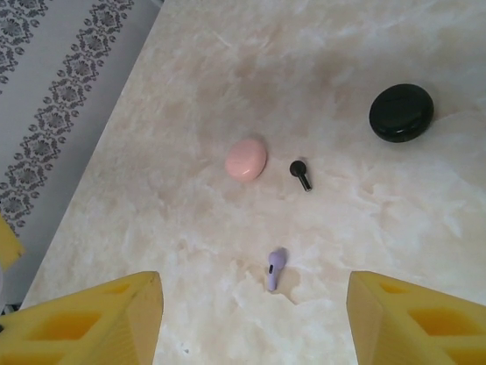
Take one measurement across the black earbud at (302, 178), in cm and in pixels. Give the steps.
Physical size ≈ 3.2 cm
Opposite edges: (294, 161), (309, 191)
Size in the image = √((309 − 294)² + (191 − 161)²) = 34 px
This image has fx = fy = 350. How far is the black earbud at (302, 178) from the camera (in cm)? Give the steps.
Distance = focal length × physical size ÷ size in the image = 350 × 3.2 ÷ 34 = 32.9 cm
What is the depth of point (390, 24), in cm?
33.1
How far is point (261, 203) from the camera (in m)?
0.348
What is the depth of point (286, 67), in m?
0.402
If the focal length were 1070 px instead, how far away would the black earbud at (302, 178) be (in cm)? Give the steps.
Distance = focal length × physical size ÷ size in the image = 1070 × 3.2 ÷ 34 = 100.7 cm
